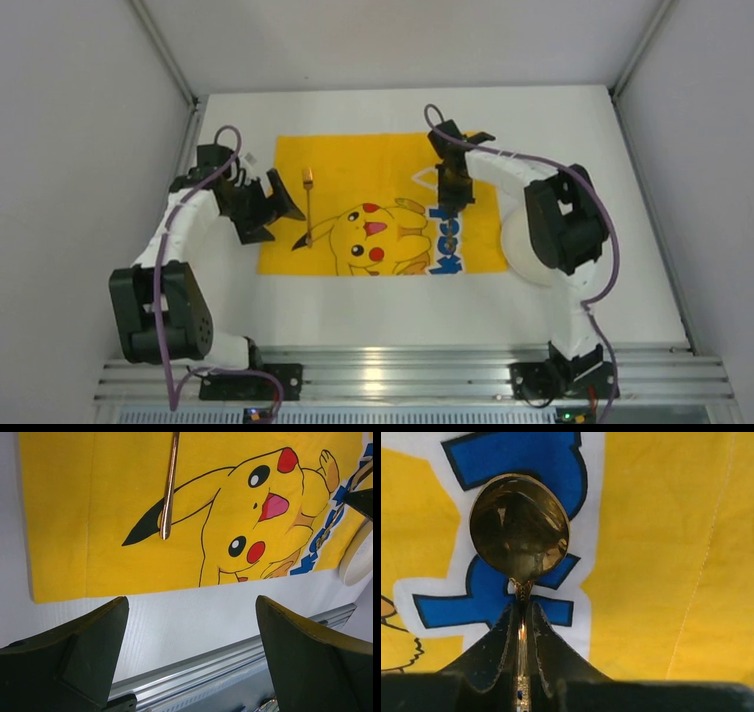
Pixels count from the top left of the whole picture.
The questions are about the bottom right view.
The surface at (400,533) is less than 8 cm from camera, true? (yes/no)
no

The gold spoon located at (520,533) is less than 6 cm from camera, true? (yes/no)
no

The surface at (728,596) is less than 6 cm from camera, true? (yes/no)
no

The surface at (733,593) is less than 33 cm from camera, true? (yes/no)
yes

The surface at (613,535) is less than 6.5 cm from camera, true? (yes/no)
no

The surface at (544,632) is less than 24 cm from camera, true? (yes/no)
yes

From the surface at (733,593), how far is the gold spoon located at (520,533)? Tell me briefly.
I'd say 9.1 cm.

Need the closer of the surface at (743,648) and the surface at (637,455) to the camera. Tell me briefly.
The surface at (637,455), it seems.

